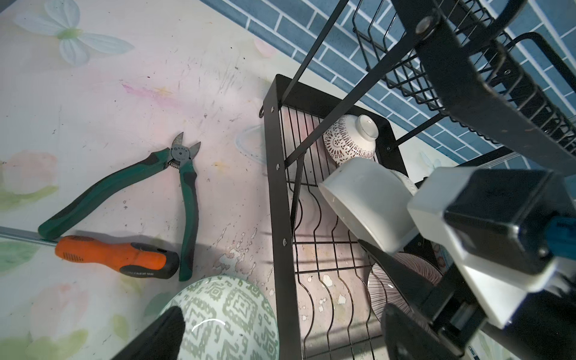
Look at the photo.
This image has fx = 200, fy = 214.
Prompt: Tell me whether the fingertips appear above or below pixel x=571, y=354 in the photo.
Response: Above

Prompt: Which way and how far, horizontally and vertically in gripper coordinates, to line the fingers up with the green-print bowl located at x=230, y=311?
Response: 5.5 cm to the left, 12.7 cm down

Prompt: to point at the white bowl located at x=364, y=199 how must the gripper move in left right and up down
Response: 7.9 cm to the right, 0.3 cm up

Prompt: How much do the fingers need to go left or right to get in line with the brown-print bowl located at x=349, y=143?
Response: 12.8 cm to the right

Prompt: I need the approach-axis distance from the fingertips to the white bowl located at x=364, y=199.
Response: Approximately 10.1 cm

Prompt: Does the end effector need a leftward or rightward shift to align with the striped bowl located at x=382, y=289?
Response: Right

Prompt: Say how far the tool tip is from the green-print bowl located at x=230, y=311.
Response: Approximately 16.6 cm

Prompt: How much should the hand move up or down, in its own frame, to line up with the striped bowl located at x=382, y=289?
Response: 18.4 cm down

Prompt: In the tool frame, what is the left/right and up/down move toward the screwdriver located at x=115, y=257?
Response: 15.4 cm to the left, 4.5 cm down

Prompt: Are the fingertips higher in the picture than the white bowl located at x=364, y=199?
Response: No

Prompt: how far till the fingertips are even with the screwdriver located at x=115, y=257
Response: Approximately 8.8 cm

